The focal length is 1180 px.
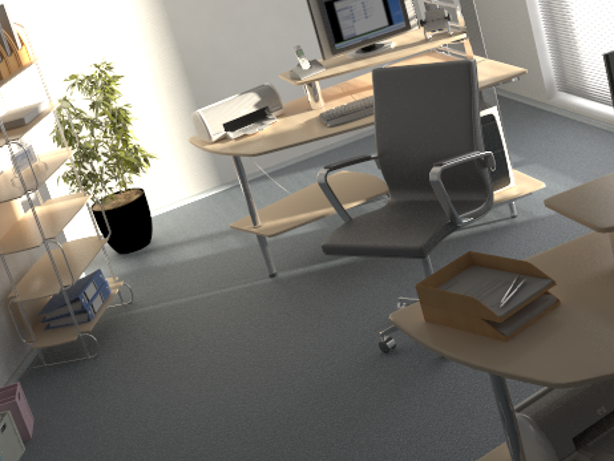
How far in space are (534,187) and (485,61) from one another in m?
0.66

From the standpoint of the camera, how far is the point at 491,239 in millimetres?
5648

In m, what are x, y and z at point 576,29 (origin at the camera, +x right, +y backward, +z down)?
(1.52, -6.70, -1.13)

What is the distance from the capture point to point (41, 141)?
714 centimetres

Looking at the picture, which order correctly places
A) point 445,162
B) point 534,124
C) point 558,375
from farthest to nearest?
point 534,124 > point 445,162 > point 558,375

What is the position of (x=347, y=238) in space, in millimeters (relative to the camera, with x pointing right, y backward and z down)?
(158, -4657, 31)

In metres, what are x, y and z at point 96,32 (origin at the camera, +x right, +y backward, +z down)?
(-1.28, -7.07, -1.20)

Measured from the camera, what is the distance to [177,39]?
7235 mm

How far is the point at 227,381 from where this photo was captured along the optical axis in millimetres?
5018

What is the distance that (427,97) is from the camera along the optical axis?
4.78m

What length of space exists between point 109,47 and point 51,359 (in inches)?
87.1

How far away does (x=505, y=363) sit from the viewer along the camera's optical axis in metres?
3.03

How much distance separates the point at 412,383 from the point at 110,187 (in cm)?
272

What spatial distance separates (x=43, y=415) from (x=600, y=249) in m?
2.76

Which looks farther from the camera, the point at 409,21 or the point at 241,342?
the point at 409,21

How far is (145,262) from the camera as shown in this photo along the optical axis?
669 cm

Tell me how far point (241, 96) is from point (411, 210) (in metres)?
1.42

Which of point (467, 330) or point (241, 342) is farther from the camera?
point (241, 342)

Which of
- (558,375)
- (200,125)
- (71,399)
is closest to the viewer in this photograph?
(558,375)

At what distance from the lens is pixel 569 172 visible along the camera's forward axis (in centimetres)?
618

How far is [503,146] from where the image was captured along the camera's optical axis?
18.8 feet

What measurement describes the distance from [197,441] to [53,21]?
3.33m
